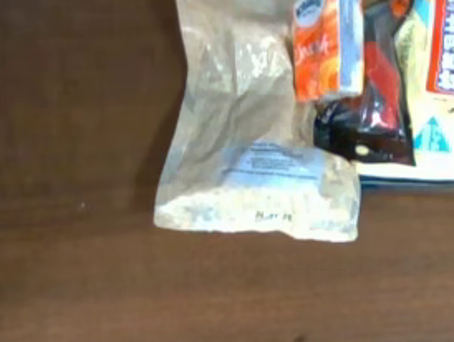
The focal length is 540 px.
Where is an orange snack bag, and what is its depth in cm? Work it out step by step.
Position in the image: (328, 10)
Opposite edges: (294, 42), (362, 40)
Size in pixels = sqrt((362 - 294)**2 + (42 - 40)**2) = 68 px
True size ~ 5.0 cm
Distance = focal length * true size / size in pixels = 540 * 5.0 / 68 = 39.7 cm
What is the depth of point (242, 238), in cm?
40.8
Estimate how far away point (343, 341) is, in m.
0.40
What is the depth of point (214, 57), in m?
0.41
